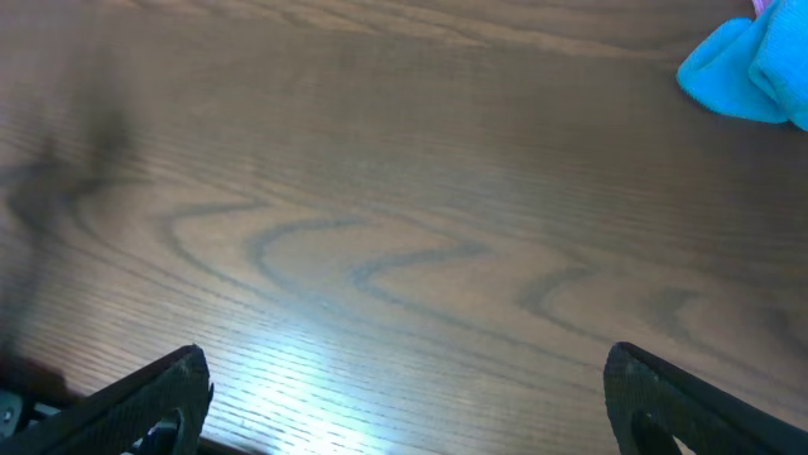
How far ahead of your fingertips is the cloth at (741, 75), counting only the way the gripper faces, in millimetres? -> 249 mm
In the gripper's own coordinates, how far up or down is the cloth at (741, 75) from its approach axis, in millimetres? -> up: 48 mm
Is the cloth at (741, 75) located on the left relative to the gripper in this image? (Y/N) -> N
